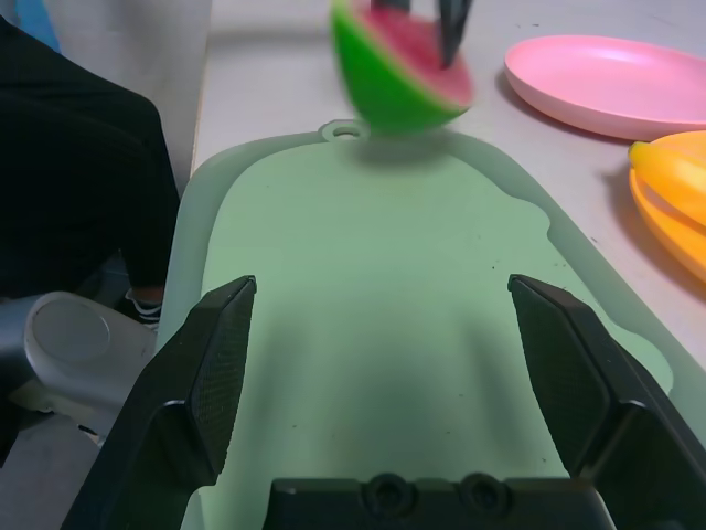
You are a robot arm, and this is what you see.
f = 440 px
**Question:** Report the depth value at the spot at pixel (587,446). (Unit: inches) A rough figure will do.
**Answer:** around 3 in

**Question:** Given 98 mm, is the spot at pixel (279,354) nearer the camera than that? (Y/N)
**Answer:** N

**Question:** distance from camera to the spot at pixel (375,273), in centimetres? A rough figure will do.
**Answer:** around 21 cm

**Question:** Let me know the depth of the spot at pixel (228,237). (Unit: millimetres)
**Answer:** around 221 mm

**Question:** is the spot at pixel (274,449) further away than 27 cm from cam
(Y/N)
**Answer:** N

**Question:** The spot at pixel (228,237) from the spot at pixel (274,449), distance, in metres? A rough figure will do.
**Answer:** around 0.11 m

